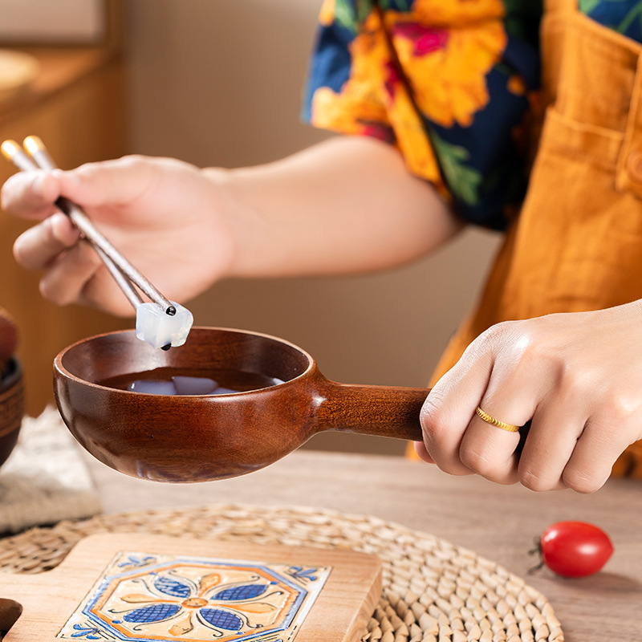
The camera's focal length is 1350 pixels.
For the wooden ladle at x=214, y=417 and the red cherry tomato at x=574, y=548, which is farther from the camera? the red cherry tomato
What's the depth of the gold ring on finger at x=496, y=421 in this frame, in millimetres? 581 millimetres
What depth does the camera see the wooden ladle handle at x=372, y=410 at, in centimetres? 62.2 centimetres
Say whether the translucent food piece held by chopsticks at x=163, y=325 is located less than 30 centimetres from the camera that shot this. no
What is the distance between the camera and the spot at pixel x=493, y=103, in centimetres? 96.1 centimetres
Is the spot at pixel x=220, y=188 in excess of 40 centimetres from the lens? yes
